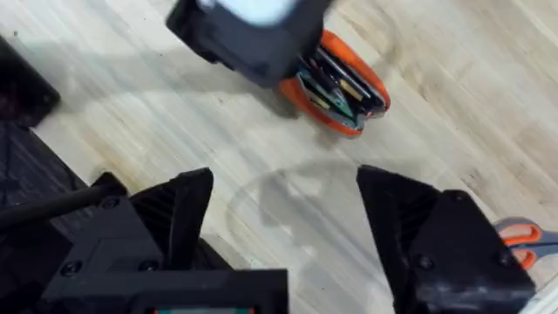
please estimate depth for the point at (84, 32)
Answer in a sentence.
The camera sees the point at (84, 32) at a depth of 48.3 cm.
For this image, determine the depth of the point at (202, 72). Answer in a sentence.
The point at (202, 72) appears at a camera distance of 47.7 cm.
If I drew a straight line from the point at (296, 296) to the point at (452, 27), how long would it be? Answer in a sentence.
The vector from the point at (296, 296) to the point at (452, 27) has a length of 45.6 cm.
